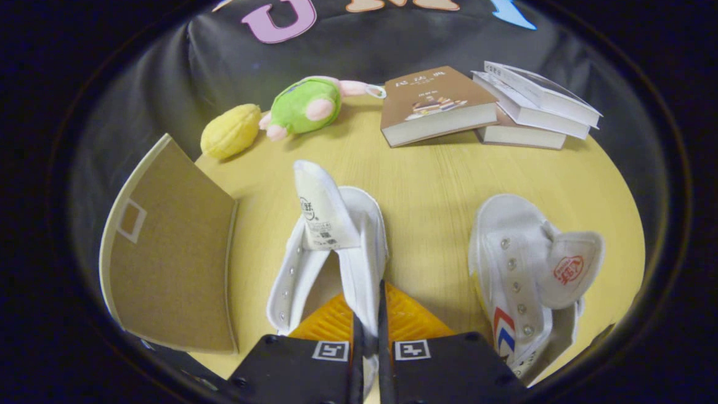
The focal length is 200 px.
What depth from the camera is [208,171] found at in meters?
0.417

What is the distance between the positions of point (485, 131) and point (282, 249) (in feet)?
1.061

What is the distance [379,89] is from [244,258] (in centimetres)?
39.8

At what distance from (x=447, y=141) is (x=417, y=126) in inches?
2.36

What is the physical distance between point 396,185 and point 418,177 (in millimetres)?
31

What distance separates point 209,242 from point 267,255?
0.085 metres

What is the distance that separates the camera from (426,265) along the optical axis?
165 millimetres

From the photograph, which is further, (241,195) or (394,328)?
(241,195)

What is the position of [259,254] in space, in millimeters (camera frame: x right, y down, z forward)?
(-119, 70, 213)

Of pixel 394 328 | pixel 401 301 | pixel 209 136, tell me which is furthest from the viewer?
pixel 209 136

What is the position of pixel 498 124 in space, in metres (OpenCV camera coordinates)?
(0.194, -0.131, 0.218)

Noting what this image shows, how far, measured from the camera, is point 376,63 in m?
0.560

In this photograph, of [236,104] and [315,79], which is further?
[236,104]

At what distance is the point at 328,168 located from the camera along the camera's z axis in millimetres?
284

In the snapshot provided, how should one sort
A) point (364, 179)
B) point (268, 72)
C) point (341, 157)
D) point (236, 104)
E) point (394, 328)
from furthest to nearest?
point (236, 104) → point (268, 72) → point (341, 157) → point (364, 179) → point (394, 328)

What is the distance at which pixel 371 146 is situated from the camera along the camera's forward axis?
29.4cm

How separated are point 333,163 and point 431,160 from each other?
0.139 metres

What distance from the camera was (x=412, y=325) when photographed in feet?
0.269

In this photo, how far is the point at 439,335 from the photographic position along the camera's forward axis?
0.070m

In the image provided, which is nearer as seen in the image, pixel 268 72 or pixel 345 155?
pixel 345 155

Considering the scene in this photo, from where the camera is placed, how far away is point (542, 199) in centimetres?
17.0

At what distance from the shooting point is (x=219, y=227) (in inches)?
9.03

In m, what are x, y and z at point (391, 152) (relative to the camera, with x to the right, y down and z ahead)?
(0.044, -0.081, 0.276)
